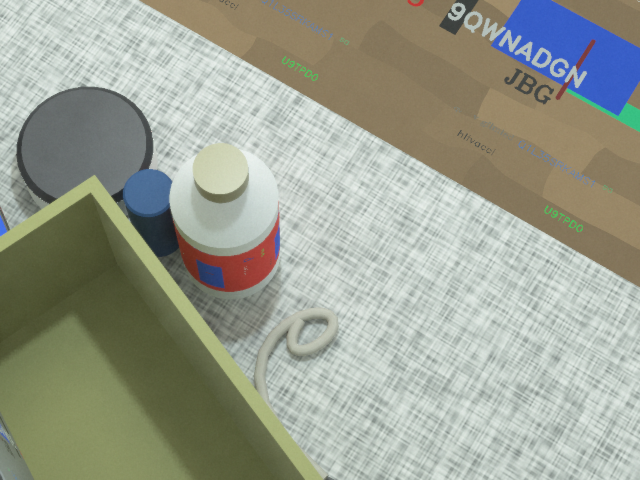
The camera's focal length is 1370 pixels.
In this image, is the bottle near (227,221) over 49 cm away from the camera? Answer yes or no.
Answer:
yes
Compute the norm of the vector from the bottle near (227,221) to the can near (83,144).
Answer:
14.3 cm
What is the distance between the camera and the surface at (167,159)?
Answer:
88.6 cm
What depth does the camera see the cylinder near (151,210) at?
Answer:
79.7 cm
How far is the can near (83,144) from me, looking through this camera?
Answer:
85.0 cm
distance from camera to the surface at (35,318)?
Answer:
84.3 cm
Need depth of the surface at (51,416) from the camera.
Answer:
82.3 cm
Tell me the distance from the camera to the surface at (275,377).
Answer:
83.6 cm
